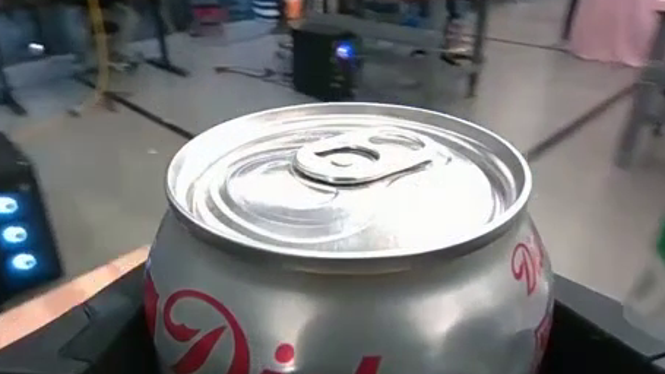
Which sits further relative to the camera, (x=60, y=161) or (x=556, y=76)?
(x=556, y=76)

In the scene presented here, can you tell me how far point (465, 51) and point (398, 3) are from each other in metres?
0.608

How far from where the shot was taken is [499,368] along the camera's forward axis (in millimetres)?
66

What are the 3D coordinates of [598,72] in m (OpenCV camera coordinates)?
(2.074, -0.898, 3.829)

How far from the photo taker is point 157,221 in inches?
81.88

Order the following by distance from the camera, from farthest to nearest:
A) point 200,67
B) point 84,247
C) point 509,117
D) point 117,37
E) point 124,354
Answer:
point 200,67 > point 117,37 > point 509,117 > point 84,247 > point 124,354

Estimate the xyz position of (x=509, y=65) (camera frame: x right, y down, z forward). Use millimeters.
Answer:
(1462, -1014, 4035)

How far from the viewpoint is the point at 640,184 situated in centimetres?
233.1

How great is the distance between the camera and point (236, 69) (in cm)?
395.2

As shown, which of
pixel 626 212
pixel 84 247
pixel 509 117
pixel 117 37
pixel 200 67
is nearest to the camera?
pixel 84 247

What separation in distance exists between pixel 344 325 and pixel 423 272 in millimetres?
12

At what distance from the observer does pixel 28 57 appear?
3779 mm

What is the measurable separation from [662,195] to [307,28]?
2.261m

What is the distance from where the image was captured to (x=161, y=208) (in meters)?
2.177

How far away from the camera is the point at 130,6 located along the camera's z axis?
3.700m

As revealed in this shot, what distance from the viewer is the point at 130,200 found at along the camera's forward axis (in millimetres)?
2222

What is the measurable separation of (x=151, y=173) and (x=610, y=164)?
93.99 inches

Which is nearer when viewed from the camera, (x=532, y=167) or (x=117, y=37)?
(x=532, y=167)

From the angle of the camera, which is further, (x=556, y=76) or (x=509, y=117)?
(x=556, y=76)

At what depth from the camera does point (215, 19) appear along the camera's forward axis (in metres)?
4.816

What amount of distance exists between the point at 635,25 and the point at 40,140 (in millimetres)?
4391

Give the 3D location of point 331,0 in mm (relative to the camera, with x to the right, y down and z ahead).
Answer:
(-16, -1419, 3622)
